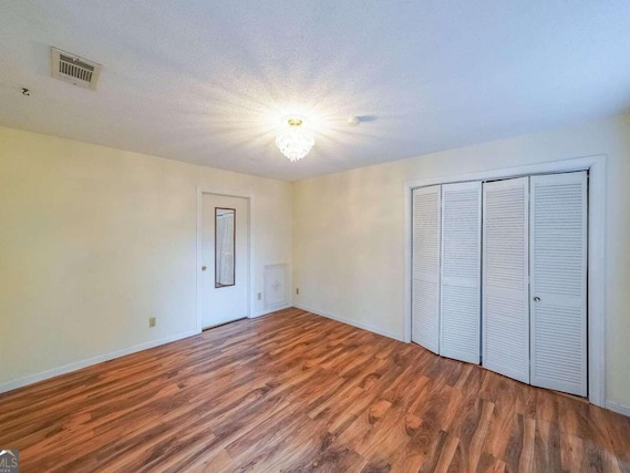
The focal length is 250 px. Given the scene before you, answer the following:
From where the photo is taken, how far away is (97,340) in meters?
2.67

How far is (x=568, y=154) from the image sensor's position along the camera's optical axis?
2.37m

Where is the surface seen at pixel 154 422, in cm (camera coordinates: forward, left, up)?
(187, 124, -143)

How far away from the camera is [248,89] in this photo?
5.44 ft

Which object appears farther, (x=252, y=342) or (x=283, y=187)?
(x=283, y=187)

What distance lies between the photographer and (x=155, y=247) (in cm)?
312

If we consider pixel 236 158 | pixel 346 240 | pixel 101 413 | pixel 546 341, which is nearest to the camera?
pixel 101 413

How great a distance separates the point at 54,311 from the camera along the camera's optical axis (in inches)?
94.8

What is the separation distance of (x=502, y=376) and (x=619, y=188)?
1964mm

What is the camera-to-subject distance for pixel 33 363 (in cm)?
229

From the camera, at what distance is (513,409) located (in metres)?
2.18

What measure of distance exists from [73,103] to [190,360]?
2642mm

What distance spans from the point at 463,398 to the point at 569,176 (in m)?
2.20

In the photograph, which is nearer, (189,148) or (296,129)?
(296,129)

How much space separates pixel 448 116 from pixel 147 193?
3369 millimetres

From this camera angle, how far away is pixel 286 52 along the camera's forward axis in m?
1.33

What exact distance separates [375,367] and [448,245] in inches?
63.5

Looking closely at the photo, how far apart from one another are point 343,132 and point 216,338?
3057 mm

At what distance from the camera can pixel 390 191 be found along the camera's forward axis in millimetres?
3531

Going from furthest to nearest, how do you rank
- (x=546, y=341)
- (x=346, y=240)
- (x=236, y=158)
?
(x=346, y=240) > (x=236, y=158) > (x=546, y=341)

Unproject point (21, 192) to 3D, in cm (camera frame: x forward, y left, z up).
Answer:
(223, 279, 42)

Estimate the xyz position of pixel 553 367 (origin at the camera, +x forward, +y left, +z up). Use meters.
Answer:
(2.45, -2.18, -1.21)

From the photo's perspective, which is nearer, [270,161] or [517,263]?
[517,263]
